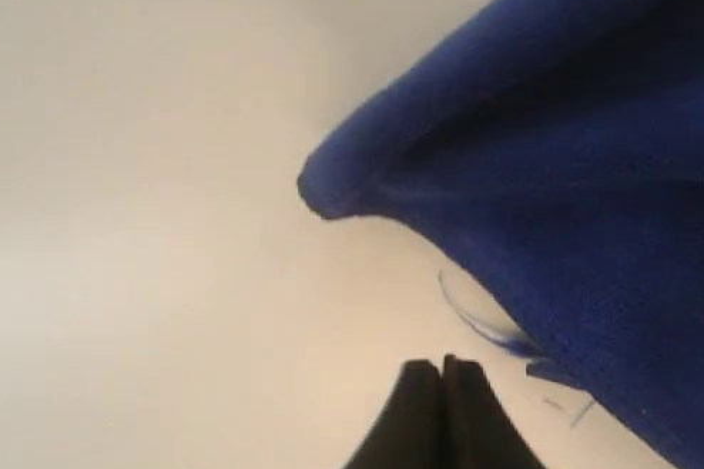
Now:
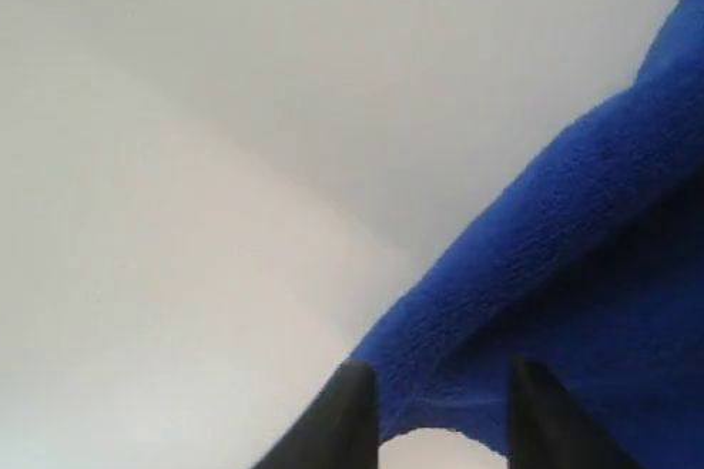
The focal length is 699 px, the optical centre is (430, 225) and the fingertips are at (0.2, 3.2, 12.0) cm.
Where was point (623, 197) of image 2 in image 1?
[577, 26]
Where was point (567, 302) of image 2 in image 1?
[509, 112]
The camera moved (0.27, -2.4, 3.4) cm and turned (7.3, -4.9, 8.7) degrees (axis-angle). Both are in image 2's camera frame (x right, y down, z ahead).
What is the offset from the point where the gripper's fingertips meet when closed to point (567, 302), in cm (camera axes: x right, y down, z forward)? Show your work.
In image 1: (509, 112)
Lens distortion: small
With the camera's turn undone = (509, 112) rotated by (-7.3, 4.9, -8.7) degrees = (557, 186)
Disparity in y = 186 - 302 = -116 px
Pixels from centre = 186 - 225 = -39 px
Depth = (focal length · move down - pixels from centre · move ahead) / disparity = (699 · (-2.4) - (-39) · 3.4) / (-116) = (-1677.6 - (-132.6)) / (-116) = -1545 / (-116) = 13.3 cm
Right of the camera = (x - centre x) · depth / focal length = (567 - 430) · 13.3 / 699 = 2.6 cm
Down from the camera = (y - centre y) · depth / focal length = (302 - 225) · 13.3 / 699 = 1.5 cm
From the fingertips = (right, down, depth) - fingertips = (2.6, 1.5, 13.3) - (0.2, 3.2, 12.0) = (2.4, -1.7, 1.3) cm
Would the fingertips close on that exact spot? no
